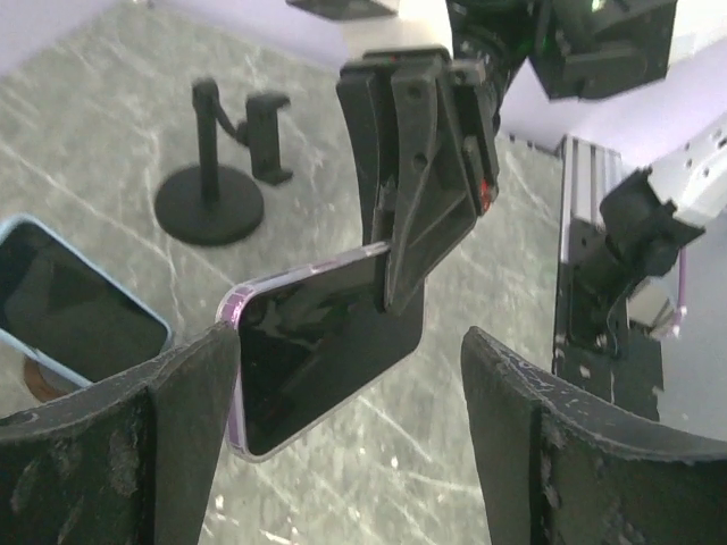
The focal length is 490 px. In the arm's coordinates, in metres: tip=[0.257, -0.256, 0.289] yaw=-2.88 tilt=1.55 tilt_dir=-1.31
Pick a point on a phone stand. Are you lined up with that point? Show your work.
Phone stand: at (208, 204)
Where the gripper would land if it went straight down: (286, 523)
Error right in the picture ~ -0.116 m
Error up in the picture ~ 0.293 m
Picture right, in the arm's axes = (cos(yaw), sin(yaw)) = (cos(-2.88), sin(-2.88)) = (-0.966, -0.259)
Picture up, in the arm's axes = (-sin(yaw), cos(yaw)) = (0.259, -0.966)
Move = error right * picture right + error up * picture up = -0.116 * (-0.966, -0.259) + 0.293 * (0.259, -0.966) = (0.188, -0.253) m
New position = tip + move = (0.257, -0.256) + (0.188, -0.253) = (0.445, -0.509) m
Length of the move = sqrt(0.188**2 + (-0.253)**2) = 0.315 m
Lined up (within 0.02 m)? 0.315 >= 0.02, so no
